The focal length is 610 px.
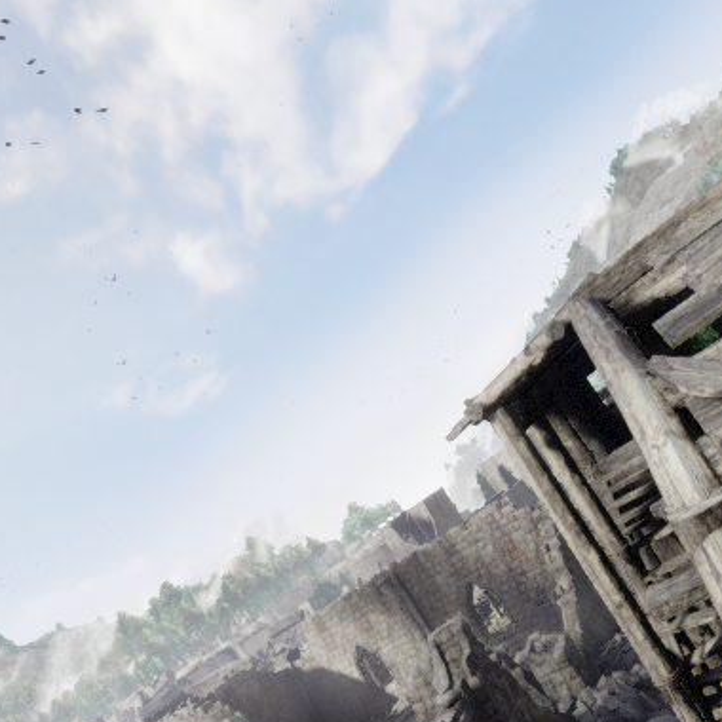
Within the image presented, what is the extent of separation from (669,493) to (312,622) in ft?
111

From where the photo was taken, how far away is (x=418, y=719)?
21.8 meters

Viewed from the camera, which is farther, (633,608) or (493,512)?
(493,512)

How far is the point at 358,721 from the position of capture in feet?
112

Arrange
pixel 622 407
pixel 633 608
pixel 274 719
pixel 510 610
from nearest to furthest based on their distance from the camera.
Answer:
pixel 622 407 → pixel 633 608 → pixel 510 610 → pixel 274 719

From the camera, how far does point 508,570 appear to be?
29809 millimetres

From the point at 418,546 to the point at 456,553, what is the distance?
3152 cm

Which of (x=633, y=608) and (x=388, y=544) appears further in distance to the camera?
(x=388, y=544)

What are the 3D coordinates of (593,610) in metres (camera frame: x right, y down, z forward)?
(10.01, 10.87, 24.97)

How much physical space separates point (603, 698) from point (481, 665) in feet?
17.5

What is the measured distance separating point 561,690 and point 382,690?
17.4 m

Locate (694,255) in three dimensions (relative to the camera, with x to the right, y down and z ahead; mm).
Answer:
(4377, -1301, 8286)

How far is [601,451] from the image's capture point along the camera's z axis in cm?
1388

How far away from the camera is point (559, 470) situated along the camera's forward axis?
12.1 metres

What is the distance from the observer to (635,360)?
7388 millimetres

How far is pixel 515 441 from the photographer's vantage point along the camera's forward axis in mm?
10220

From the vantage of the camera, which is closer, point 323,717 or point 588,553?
point 588,553

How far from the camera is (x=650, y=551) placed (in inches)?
528

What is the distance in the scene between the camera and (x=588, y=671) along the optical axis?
777 inches

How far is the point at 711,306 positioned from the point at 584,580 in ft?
74.5

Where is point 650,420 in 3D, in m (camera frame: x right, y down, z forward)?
(2.96, 0.66, 6.21)

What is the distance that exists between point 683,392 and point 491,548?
2615 cm

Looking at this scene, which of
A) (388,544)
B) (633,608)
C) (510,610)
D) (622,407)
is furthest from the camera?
(388,544)
